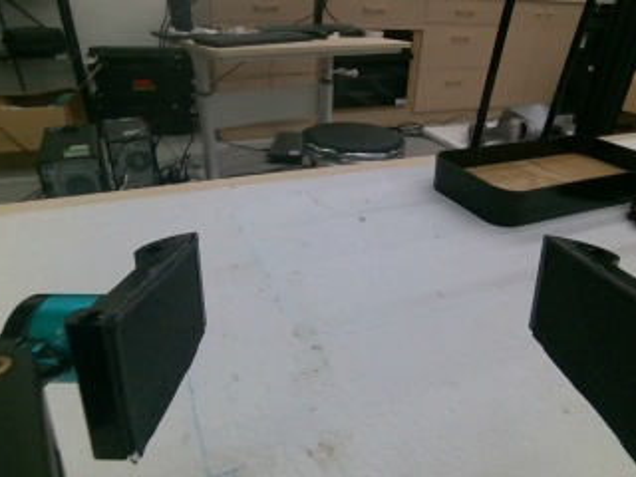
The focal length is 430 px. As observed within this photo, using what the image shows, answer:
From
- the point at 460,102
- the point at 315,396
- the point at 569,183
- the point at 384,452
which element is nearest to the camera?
the point at 384,452

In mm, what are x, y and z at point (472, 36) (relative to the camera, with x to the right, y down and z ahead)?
(961, -1260, 2663)

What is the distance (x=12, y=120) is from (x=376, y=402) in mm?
2413

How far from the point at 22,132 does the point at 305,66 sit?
1435 millimetres

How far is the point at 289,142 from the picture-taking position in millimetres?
2362

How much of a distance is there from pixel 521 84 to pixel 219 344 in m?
3.153

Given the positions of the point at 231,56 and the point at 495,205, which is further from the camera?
the point at 231,56

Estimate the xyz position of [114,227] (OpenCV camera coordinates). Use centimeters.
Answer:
(-15.0, -0.8, 32.0)

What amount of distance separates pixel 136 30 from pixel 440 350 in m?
2.885

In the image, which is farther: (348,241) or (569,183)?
(569,183)

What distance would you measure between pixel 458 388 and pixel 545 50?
3.207 m

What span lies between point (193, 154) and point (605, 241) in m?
2.337

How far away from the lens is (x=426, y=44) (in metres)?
2.624

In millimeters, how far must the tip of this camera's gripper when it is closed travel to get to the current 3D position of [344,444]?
93

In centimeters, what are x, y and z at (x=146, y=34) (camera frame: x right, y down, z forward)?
(-101.8, -120.7, 256.0)

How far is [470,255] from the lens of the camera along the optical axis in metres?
0.293

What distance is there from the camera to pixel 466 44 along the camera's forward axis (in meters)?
2.680

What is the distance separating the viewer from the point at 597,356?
0.078m

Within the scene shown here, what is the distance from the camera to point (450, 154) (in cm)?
38.8

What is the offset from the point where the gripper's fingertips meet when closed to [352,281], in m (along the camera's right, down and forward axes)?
(0.010, 0.019, 0.152)

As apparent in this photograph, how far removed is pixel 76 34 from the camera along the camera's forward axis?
2.329 metres

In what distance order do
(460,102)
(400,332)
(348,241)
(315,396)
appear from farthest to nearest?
(460,102), (348,241), (400,332), (315,396)

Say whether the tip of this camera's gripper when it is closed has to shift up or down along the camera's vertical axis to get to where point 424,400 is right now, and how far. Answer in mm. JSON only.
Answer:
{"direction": "down", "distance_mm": 64}

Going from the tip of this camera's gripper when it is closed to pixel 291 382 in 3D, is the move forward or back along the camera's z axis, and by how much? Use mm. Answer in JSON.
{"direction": "forward", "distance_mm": 83}

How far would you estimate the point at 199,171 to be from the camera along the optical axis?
2.027 m

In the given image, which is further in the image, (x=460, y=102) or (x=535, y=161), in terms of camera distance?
(x=460, y=102)

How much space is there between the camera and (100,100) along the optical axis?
2414mm
